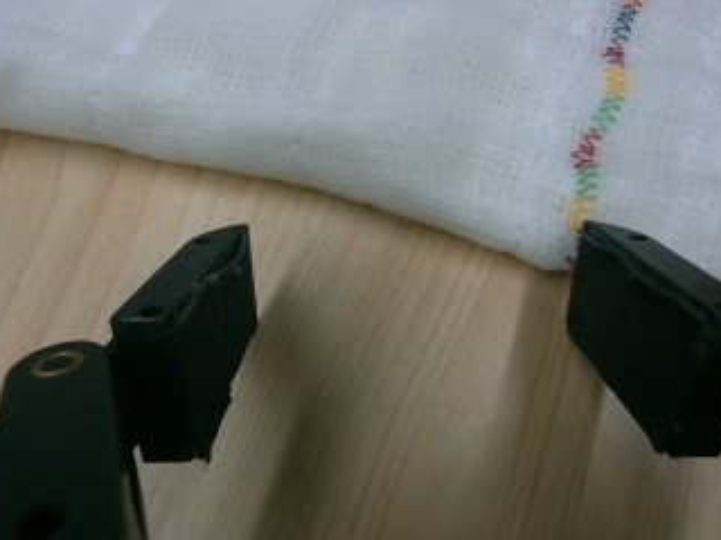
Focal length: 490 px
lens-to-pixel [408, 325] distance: 105mm.
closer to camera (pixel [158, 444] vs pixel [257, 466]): Pixel [158, 444].
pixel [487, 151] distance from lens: 107mm.
